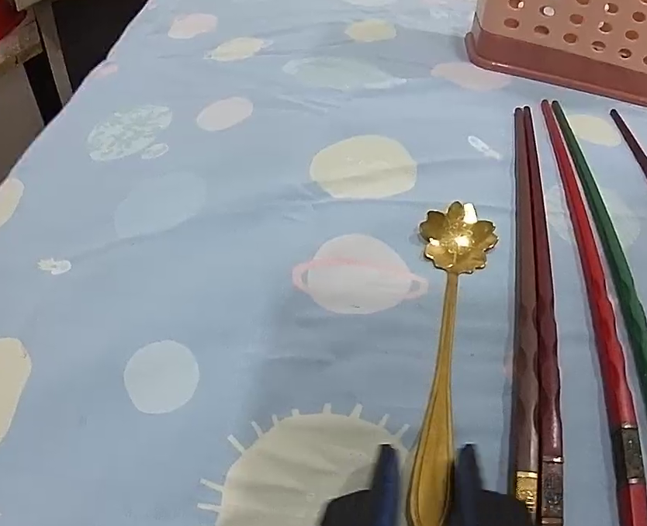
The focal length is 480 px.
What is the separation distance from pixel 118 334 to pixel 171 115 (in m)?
0.14

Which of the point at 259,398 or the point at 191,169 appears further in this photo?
the point at 191,169

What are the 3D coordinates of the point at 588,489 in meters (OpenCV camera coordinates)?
(0.073, 0.063, 0.108)

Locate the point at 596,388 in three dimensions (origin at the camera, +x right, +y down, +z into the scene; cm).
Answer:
(8.6, 3.9, 13.0)

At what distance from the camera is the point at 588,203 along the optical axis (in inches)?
7.41

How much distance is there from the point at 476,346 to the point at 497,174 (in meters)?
0.09

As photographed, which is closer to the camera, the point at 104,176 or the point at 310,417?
the point at 310,417

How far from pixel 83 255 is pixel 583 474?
199 millimetres

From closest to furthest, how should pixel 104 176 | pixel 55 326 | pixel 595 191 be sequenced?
pixel 55 326, pixel 595 191, pixel 104 176

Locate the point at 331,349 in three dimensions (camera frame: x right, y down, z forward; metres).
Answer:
(0.002, 0.026, 0.145)

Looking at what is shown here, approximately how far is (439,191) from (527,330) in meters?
0.07

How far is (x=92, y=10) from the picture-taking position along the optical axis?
0.47 m

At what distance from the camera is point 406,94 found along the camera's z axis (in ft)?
0.81

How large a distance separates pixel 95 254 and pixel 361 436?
13.0cm

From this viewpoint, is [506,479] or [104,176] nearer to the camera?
[506,479]

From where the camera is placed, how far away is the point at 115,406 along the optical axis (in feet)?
0.44

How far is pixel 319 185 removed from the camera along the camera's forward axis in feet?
0.65

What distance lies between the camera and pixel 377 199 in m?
0.19

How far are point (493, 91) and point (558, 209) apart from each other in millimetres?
101

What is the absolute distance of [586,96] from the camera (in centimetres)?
25.7

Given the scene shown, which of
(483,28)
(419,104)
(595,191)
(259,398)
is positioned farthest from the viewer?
(483,28)

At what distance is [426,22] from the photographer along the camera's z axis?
318 millimetres

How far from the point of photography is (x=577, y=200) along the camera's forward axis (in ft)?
0.61
